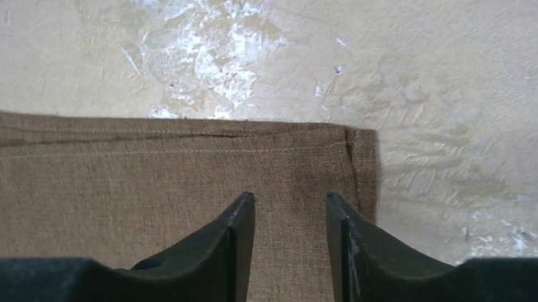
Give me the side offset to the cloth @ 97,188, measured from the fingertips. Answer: Left by 4.9 in.
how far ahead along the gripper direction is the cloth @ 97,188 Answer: About 1.7 in.
